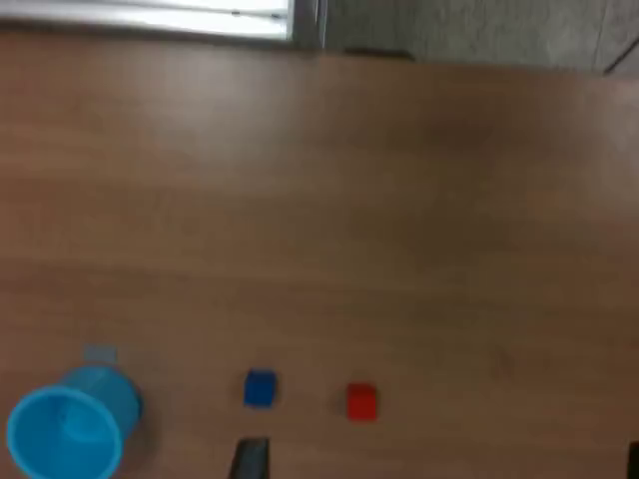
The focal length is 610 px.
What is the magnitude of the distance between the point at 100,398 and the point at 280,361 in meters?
0.159

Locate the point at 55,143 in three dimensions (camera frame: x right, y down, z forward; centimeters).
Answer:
(-23.2, -8.7, 54.4)

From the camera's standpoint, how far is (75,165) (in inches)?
21.54

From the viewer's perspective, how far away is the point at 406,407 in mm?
581

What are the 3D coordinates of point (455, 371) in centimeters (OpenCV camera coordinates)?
(12.8, 12.2, 57.3)

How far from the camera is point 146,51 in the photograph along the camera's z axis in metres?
0.525

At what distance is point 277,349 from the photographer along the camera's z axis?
0.574 m

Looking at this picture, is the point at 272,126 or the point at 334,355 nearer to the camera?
the point at 272,126

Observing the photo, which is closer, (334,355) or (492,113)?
(492,113)

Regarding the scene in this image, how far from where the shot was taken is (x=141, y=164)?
0.545 m

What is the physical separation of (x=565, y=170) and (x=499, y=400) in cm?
22.0

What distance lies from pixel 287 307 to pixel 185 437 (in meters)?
0.166

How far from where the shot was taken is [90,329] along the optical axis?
0.577 meters

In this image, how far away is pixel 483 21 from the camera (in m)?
1.209

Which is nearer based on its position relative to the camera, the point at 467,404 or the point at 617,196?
the point at 617,196

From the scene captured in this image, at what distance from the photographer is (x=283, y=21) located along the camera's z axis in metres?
0.463

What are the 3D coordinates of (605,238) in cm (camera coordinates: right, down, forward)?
(25.3, -0.3, 54.3)

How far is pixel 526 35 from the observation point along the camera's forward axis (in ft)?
3.989

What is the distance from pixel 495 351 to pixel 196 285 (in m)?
0.284

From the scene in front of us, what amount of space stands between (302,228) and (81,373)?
0.786 ft

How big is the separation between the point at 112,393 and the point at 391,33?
923mm
